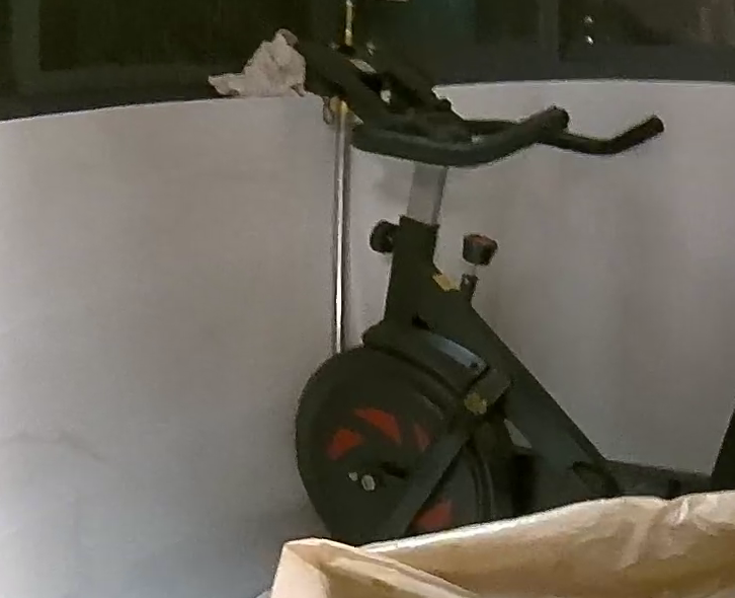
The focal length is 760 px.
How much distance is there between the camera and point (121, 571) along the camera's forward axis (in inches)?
46.68

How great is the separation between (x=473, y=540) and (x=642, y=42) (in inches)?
46.03

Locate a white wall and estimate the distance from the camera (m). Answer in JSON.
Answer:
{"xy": [1, 330], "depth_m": 1.032}

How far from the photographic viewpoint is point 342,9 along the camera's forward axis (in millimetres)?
1567

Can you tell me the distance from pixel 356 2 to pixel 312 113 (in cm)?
27.8

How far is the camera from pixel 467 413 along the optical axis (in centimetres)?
112.9

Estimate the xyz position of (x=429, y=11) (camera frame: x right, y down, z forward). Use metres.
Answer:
(0.113, -0.625, 1.560)

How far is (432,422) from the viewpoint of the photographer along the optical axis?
118.1cm

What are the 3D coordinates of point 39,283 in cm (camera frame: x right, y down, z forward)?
(-49.8, -4.2, 108.2)

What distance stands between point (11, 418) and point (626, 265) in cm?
101.2

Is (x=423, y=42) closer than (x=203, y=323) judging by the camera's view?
No

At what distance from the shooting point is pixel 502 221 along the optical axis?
1.39m

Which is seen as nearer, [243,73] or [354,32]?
[243,73]

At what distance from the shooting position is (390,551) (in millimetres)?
310

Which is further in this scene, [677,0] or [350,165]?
[350,165]

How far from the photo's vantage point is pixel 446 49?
1546 millimetres

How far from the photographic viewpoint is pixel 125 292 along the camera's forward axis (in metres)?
1.20

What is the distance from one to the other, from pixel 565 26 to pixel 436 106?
37.8 cm
